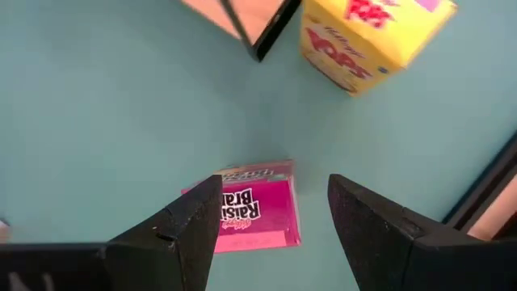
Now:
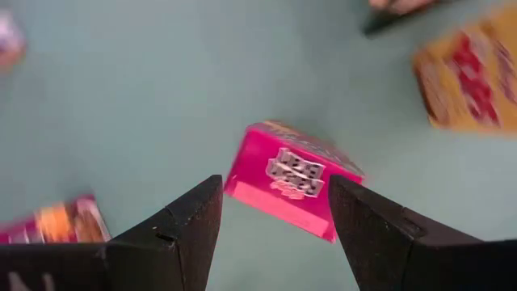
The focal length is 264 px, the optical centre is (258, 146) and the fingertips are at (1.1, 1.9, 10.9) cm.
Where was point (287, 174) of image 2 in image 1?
[229, 211]
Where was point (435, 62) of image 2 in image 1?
[312, 52]
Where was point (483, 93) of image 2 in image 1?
[348, 60]
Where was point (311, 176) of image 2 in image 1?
[247, 201]
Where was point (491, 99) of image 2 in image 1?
[356, 63]
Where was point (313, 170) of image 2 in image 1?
[245, 196]
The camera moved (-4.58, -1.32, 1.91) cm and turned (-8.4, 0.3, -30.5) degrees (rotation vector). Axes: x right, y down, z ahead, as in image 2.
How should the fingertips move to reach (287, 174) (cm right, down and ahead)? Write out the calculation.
Same point in image 1: (229, 211)
Lens distortion: small
Corrected for the turn = (229, 211) rotated by (8.4, -0.3, 30.5) degrees = (210, 149)
Parallax in x = 210 - 287 = -77 px
Pixels from centre = 210 - 258 = -48 px
Depth = (focal length * move right - pixels from centre * move ahead) / parallax = (264 * (-4.58) - (-48) * 1.91) / (-77) = (-1209.12 - (-91.68)) / (-77) = -1117.44 / (-77) = 14.5 cm
Right of the camera = (x - centre x) * depth / focal length = (287 - 258) * 14.5 / 264 = 1.6 cm
Down from the camera = (y - centre y) * depth / focal length = (174 - 146) * 14.5 / 264 = 1.5 cm
Offset = (right, down, depth) - fingertips = (1.6, 1.5, 14.5) - (1.1, 1.9, 10.9) = (0.5, -0.4, 3.6) cm
Between the fingers? no
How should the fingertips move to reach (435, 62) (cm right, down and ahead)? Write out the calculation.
Same point in image 1: (312, 52)
Lens distortion: small
Corrected for the turn = (312, 52) rotated by (8.4, -0.3, 30.5) degrees = (366, 51)
Parallax in x = 366 - 435 = -69 px
Pixels from centre = 366 - 258 = 108 px
Depth = (focal length * move right - pixels from centre * move ahead) / parallax = (264 * (-4.58) - 108 * 1.91) / (-69) = (-1209.12 - 206.28) / (-69) = -1415.4 / (-69) = 20.5 cm
Right of the camera ≈ 13.9 cm
Down from the camera ≈ -6.6 cm
Offset = (right, down, depth) - fingertips = (13.9, -6.6, 20.5) - (1.1, 1.9, 10.9) = (12.8, -8.5, 9.6) cm
Between the fingers? no
